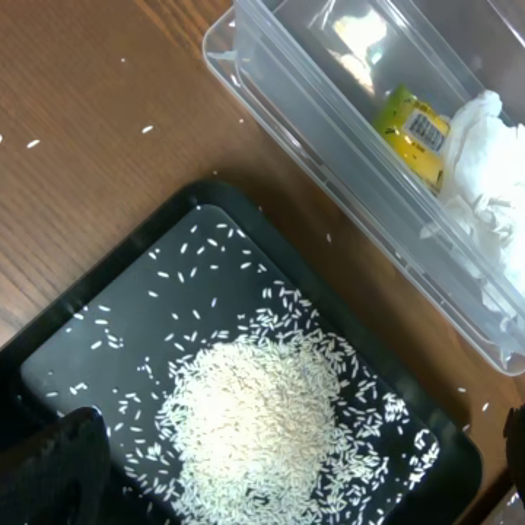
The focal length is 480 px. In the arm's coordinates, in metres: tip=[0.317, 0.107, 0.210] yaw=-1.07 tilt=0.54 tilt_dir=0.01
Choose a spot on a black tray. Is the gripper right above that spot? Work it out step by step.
Black tray: at (48, 352)
Going straight down, the gripper lands at: (208, 320)
Offset right in the image ≈ -0.094 m
Offset up in the image ≈ -0.018 m
Image right, in the arm's axes = (cos(yaw), sin(yaw)) = (cos(-1.07), sin(-1.07)) = (0.480, -0.877)
Image up, in the arm's axes = (-sin(yaw), cos(yaw)) = (0.877, 0.480)
Move = offset right × image right + offset up × image up = -0.094 × (0.480, -0.877) + (-0.018) × (0.877, 0.480) = (-0.061, 0.074) m
Goal = tip + move = (0.317, 0.107) + (-0.061, 0.074) = (0.256, 0.181) m
Length of the move = √((-0.061)² + 0.074²) = 0.096 m
Lined up (within 0.02 m)? 0.096 ≥ 0.02, so no
